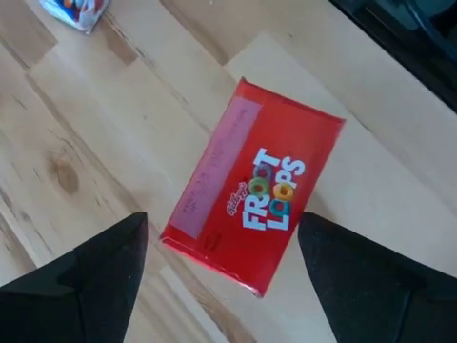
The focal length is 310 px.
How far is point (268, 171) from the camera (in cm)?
10.9
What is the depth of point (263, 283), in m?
0.104
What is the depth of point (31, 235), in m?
0.254
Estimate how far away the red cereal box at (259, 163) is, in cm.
11.1
